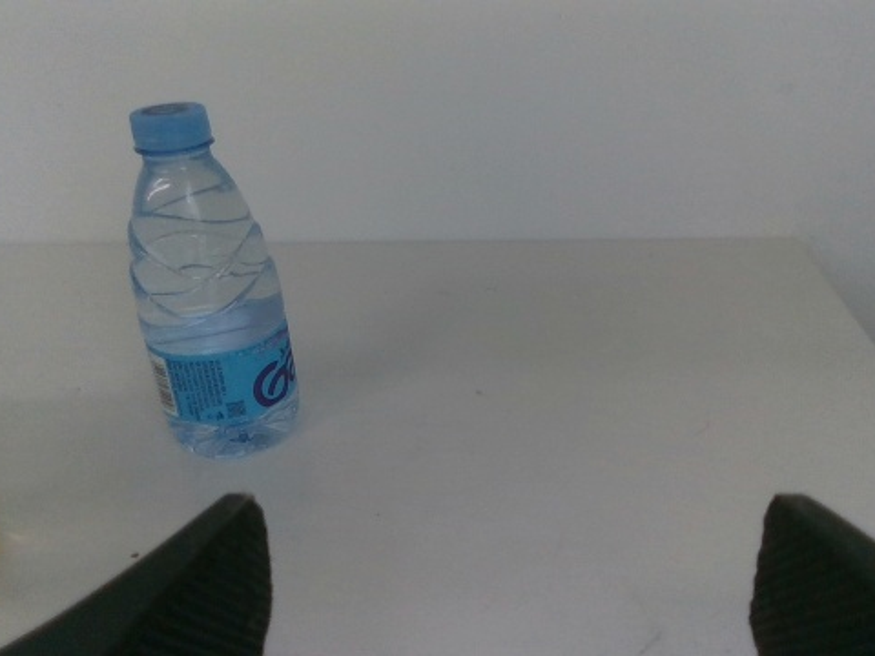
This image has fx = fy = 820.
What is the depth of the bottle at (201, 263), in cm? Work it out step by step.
Actual size ≈ 16.6 cm
Opposite edges: (168, 104), (241, 456)
Size in pixels = sqrt((241 - 168)^2 + (456 - 104)^2) = 359 px
Distance from the camera = focal length * actual size / size in pixels = 820 * 16.6 / 359 = 37.9 cm
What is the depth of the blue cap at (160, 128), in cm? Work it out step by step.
Actual size ≈ 2.9 cm
Opposite edges: (134, 133), (208, 121)
Size in pixels = sqrt((208 - 134)^2 + (133 - 121)^2) = 75 px
Distance from the camera = focal length * actual size / size in pixels = 820 * 2.9 / 75 = 31.7 cm
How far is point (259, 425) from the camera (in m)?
0.40
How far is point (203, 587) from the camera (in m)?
0.09
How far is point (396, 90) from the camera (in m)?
0.60
